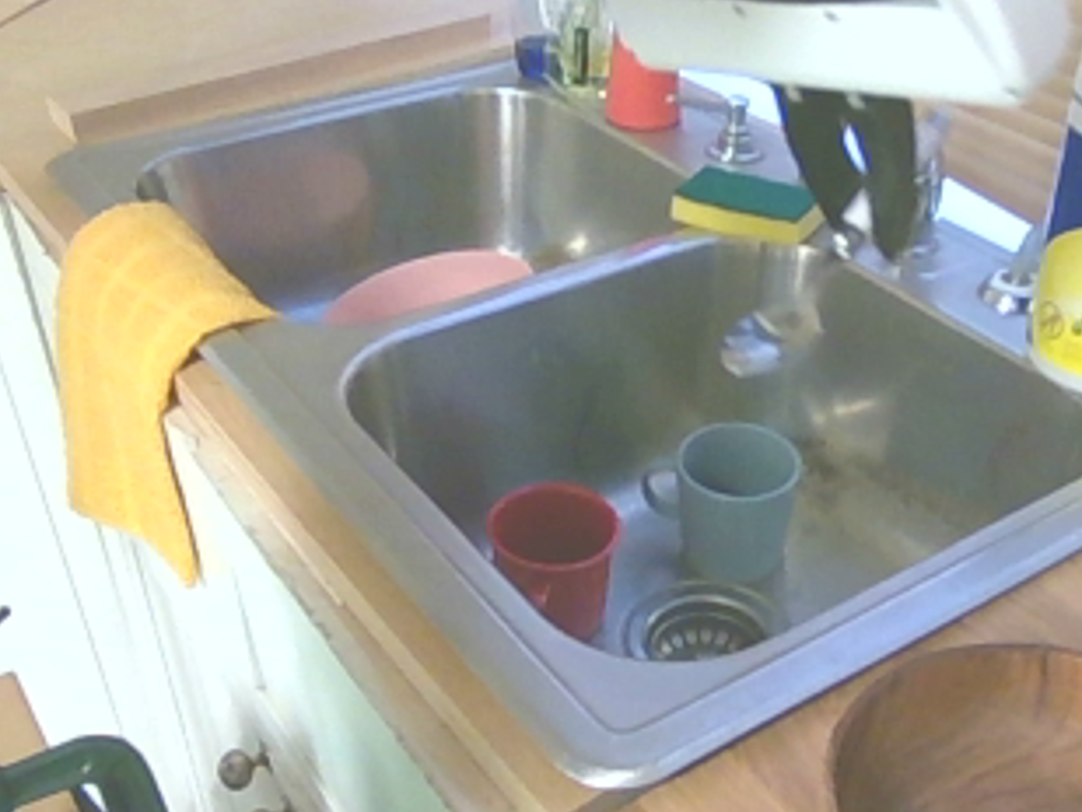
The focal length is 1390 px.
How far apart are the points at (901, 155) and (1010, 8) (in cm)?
12.1
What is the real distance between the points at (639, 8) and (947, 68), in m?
0.15
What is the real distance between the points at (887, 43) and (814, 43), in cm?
3.5
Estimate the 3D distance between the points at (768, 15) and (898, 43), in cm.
6.0
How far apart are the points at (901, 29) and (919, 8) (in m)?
0.01
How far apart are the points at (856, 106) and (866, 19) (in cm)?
5.3
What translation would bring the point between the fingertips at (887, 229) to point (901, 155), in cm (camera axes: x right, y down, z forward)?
-0.1, -2.5, -3.9
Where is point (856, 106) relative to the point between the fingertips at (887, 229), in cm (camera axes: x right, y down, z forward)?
-2.5, -3.9, -6.4
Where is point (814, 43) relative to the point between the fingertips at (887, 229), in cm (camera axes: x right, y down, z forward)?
-4.5, -5.8, -8.6
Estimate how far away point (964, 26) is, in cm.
49.1
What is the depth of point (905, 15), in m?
0.51
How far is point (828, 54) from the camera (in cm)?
54.4
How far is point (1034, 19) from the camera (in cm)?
48.5
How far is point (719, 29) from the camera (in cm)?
57.4
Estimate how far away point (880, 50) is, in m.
0.53
